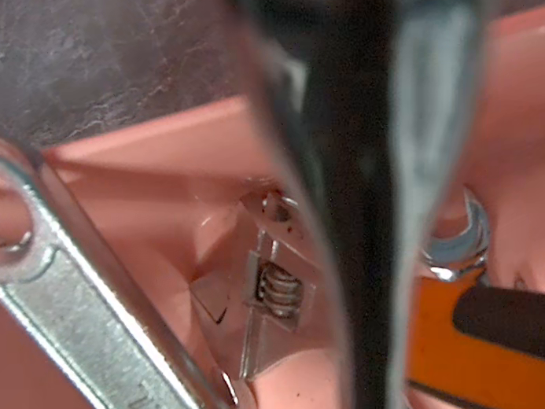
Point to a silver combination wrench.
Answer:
[356,250]

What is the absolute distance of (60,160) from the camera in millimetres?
110

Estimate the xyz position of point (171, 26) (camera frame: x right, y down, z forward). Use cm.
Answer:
(-3.4, -5.9, 20.0)

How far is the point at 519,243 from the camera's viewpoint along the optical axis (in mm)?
149

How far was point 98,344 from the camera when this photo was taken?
11.2 centimetres

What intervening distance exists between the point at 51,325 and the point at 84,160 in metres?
0.03

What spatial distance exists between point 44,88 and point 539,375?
202mm

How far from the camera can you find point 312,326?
0.14 metres

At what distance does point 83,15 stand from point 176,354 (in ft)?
0.48

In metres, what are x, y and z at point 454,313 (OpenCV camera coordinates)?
(0.036, 0.020, 0.097)

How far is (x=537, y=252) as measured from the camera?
14.7 cm

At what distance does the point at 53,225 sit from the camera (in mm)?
106

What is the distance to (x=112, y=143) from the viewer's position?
4.17 inches

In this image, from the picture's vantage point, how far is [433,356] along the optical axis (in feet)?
0.33
